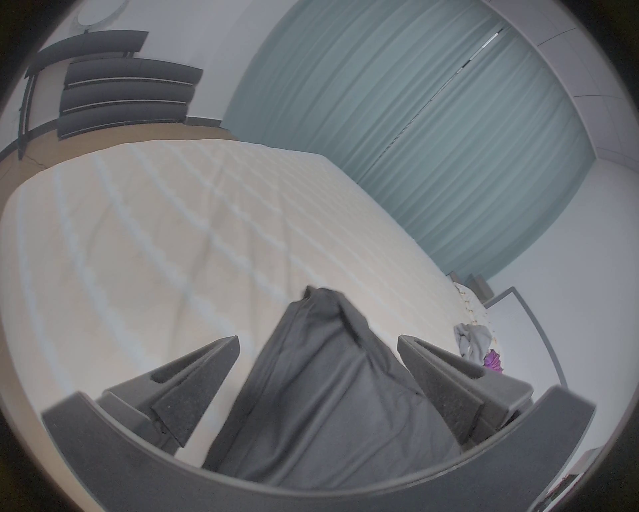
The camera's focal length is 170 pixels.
### Which is farther out, the spot at (291,153) or the spot at (273,235)?
the spot at (291,153)

### is the spot at (361,114) nearer to camera compared to the spot at (207,183)
Answer yes or no.
no

### What's the length of the vector from the spot at (273,235) to the spot at (361,114)?
around 145.7 centimeters

### What's the depth of the spot at (426,217) in this frame?
around 134.9 centimeters

### How far back from the lens is the spot at (291,132)?
around 138.7 centimeters

### Estimate how far from the lens the spot at (273,108) is.
around 131.9 centimeters

